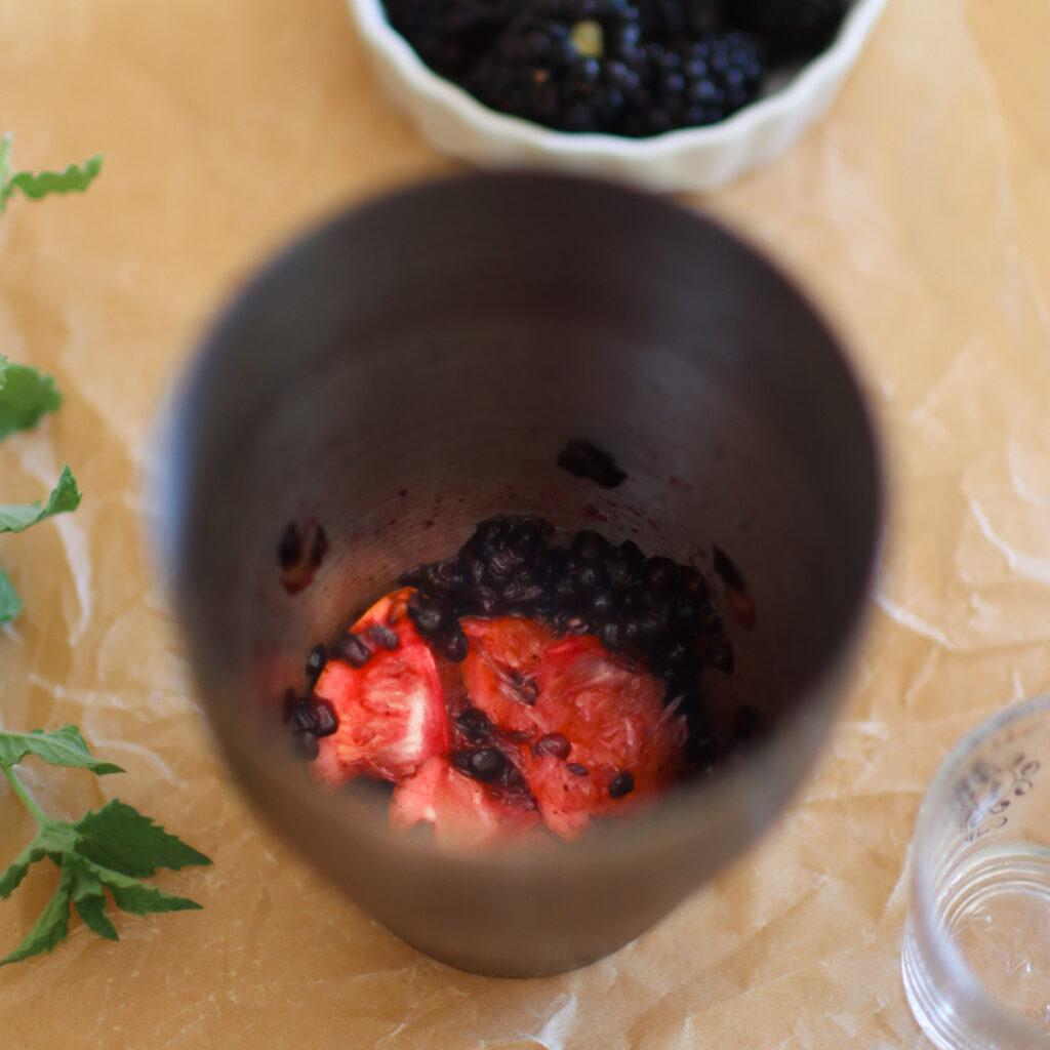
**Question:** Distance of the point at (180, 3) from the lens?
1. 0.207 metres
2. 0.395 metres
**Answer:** 2. 0.395 metres

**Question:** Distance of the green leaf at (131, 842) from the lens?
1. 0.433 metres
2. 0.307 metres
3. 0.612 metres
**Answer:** 2. 0.307 metres

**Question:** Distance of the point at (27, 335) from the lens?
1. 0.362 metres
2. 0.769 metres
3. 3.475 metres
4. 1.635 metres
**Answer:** 1. 0.362 metres

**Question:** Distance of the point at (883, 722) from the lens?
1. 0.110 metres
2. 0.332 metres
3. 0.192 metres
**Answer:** 2. 0.332 metres

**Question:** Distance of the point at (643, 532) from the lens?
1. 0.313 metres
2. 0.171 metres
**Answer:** 1. 0.313 metres

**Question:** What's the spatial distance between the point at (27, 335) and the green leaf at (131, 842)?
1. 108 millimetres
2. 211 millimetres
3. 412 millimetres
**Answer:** 1. 108 millimetres

